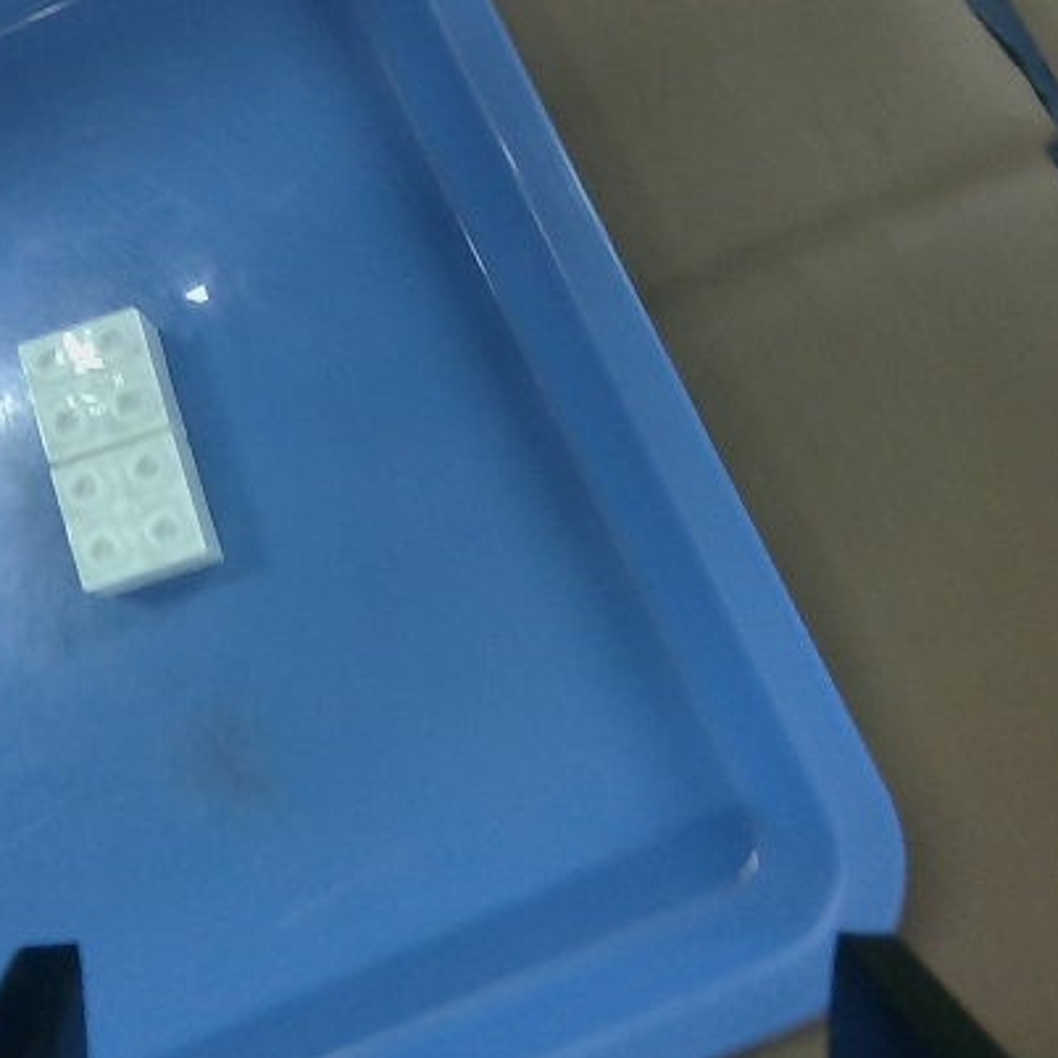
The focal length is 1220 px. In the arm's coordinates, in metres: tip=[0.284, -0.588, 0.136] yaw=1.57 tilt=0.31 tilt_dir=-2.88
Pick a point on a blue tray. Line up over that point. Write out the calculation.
Blue tray: at (446, 817)
Where the gripper would land: (462, 868)
Offset right in the image ≈ -0.004 m
Offset up in the image ≈ 0.012 m
Image right, in the arm's axes = (cos(yaw), sin(yaw)) = (cos(1.57), sin(1.57)) = (0.001, 1.000)
Image up, in the arm's axes = (-sin(yaw), cos(yaw)) = (-1.000, 0.001)
Move = offset right * image right + offset up * image up = -0.004 * (0.001, 1.000) + 0.012 * (-1.000, 0.001) = (-0.012, -0.004) m
Target = tip + move = (0.284, -0.588) + (-0.012, -0.004) = (0.272, -0.592) m
Distance to move = sqrt((-0.012)^2 + (-0.004)^2) = 0.013 m
Already lined up (within 0.02 m)? 0.013 < 0.02, so yes
